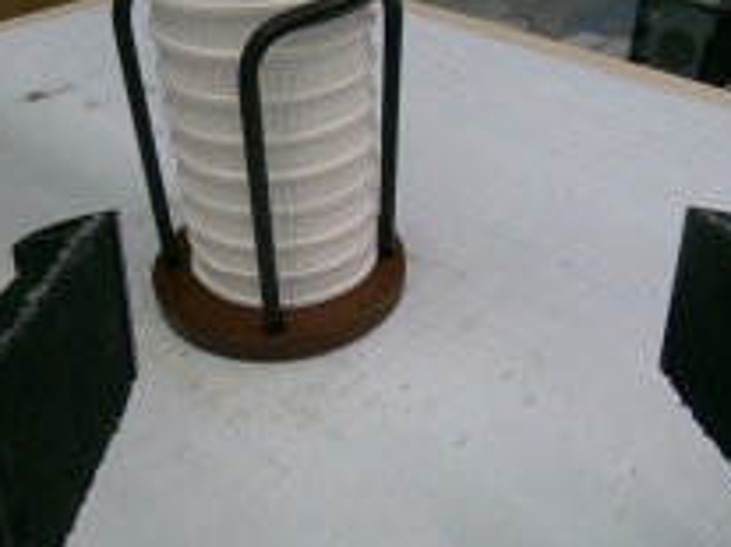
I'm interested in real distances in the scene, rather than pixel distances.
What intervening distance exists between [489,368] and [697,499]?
0.082 m

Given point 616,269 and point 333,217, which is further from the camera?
point 616,269

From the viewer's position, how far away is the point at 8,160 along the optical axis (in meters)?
0.425

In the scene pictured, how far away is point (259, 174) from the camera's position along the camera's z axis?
9.66 inches

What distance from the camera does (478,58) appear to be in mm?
534

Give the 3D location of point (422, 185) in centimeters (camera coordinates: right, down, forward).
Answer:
(2.9, -4.5, 39.7)

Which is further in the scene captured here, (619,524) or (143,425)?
(143,425)

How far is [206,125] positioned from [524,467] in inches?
6.06

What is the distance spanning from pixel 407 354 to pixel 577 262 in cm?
9.7

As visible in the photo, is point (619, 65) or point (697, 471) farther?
point (619, 65)

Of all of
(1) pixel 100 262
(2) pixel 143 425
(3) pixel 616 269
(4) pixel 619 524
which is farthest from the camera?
(3) pixel 616 269

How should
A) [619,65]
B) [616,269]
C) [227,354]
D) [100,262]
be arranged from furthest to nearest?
[619,65]
[616,269]
[227,354]
[100,262]

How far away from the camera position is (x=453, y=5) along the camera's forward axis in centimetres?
262.9

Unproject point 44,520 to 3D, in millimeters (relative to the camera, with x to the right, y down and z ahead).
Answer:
(-34, 26, 78)

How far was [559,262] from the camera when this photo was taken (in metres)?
0.341

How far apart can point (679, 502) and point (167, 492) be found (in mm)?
161

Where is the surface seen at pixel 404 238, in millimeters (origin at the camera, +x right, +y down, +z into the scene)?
(18, -16, 357)

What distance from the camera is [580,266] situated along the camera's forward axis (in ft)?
1.108

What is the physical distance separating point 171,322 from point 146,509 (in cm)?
8.7

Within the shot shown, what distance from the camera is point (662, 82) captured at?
497mm

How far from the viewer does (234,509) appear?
23.7 cm

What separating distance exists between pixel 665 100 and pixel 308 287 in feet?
0.961

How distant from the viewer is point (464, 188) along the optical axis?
0.392 m
